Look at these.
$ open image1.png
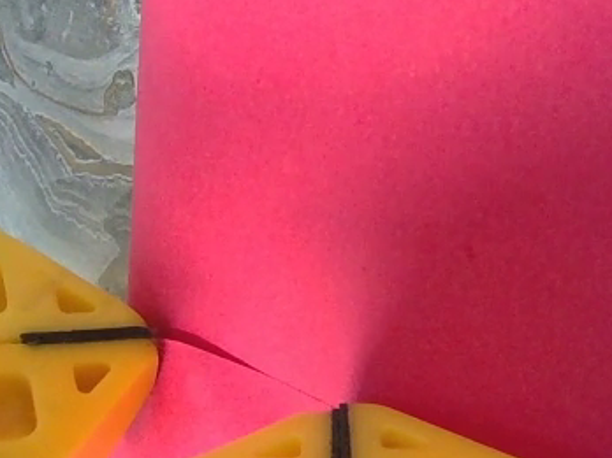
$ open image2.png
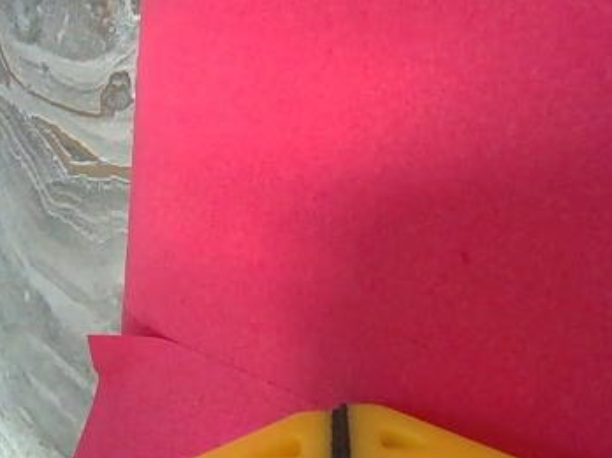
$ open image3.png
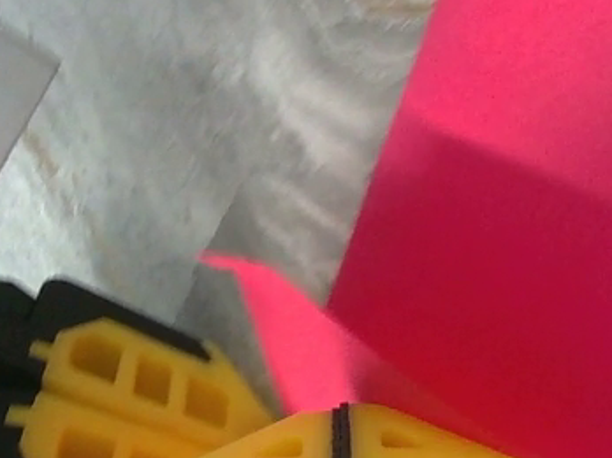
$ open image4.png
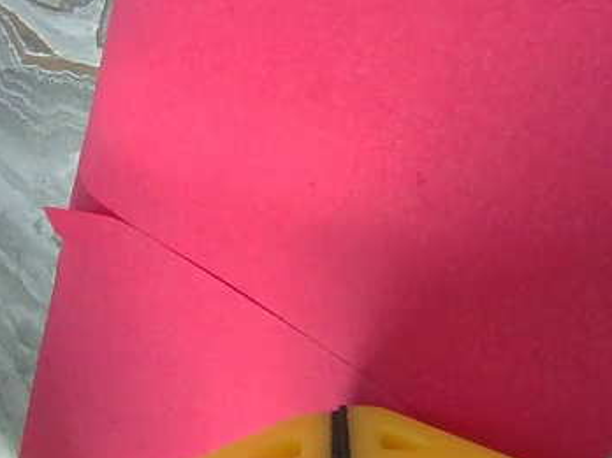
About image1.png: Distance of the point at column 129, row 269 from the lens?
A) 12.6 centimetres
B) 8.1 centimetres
A
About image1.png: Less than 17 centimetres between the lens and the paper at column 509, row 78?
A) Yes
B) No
A
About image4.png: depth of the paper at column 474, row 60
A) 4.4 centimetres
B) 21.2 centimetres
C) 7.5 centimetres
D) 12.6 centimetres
C
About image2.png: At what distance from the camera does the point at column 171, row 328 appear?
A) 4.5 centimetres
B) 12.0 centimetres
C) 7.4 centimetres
B
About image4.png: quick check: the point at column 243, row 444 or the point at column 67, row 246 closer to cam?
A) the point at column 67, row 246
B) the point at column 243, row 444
B
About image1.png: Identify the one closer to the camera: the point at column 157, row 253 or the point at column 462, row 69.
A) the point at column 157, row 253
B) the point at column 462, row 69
B
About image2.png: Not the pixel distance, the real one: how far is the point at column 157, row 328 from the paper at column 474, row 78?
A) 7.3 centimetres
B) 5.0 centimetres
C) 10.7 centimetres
A
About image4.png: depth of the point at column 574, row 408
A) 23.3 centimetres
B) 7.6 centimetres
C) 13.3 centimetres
B
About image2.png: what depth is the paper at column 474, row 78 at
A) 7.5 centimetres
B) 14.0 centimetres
A
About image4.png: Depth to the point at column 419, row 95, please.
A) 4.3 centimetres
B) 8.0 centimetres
B
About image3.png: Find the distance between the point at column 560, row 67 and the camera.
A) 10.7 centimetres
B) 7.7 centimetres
A
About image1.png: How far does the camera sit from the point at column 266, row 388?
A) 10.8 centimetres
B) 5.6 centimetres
A
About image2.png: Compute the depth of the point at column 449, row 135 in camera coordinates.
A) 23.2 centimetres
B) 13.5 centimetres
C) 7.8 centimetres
C
